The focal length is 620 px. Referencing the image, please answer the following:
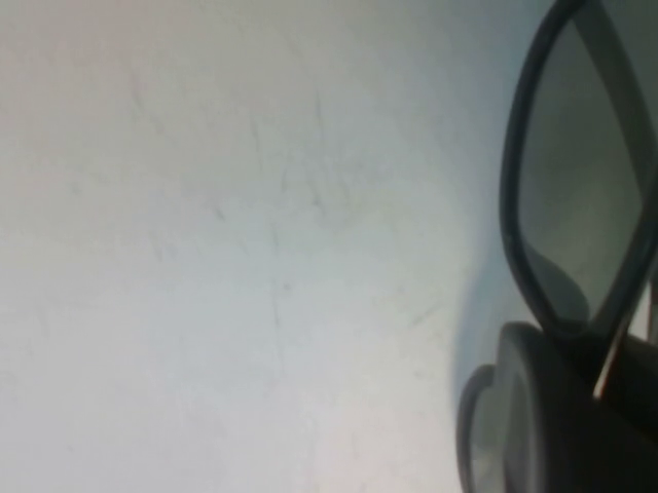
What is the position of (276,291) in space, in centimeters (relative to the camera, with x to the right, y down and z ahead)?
(-1.3, 0.8, 15.9)

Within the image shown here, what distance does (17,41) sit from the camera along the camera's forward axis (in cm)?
14.1

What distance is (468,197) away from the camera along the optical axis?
147 mm

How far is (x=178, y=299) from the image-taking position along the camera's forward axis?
162mm

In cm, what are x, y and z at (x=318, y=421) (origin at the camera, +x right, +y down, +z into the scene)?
(-0.2, 4.5, 17.2)

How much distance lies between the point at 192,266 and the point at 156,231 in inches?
0.49

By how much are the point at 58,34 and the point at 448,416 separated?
0.134 meters

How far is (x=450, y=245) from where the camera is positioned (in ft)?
0.497

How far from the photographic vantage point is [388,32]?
0.135 metres

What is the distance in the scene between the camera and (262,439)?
0.176m

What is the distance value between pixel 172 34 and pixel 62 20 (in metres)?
0.025

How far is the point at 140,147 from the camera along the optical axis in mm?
148

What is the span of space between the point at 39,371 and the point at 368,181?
104 millimetres

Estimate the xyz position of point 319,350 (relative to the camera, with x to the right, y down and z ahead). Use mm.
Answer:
(-2, 24, 165)

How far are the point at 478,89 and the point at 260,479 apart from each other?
121 millimetres

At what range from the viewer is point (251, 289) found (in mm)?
159

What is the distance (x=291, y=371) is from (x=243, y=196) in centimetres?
4.9

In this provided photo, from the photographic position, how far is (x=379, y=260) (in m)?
0.154
